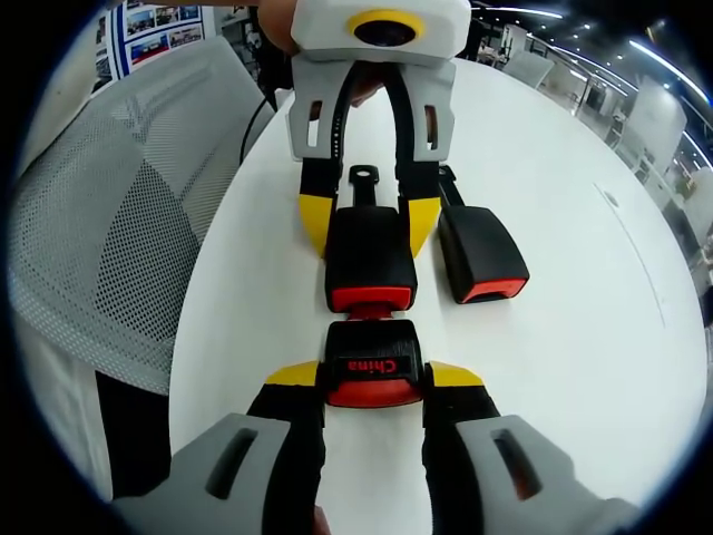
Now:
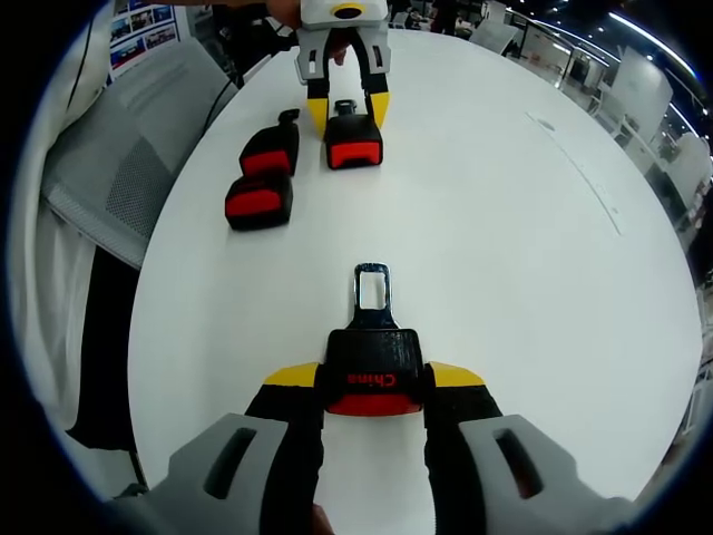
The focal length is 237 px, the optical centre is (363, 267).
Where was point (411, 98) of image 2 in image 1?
[501, 162]
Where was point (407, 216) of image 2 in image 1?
[538, 372]
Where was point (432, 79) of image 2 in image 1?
[506, 131]
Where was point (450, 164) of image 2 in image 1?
[564, 283]
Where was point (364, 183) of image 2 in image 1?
[497, 323]
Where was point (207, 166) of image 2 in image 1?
[249, 240]
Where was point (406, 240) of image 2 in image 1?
[537, 404]
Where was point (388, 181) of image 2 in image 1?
[519, 318]
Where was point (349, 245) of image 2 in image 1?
hidden
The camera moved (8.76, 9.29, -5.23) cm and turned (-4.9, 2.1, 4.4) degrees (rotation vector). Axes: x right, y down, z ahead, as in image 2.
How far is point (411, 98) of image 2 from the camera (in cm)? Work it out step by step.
Match in image 1: (501, 162)
Lens distortion: too large to triangulate
Estimated depth ~ 30.4 cm
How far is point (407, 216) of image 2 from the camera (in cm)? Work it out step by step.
Match in image 1: (538, 372)
Lens distortion: too large to triangulate
Estimated depth ~ 18.1 cm
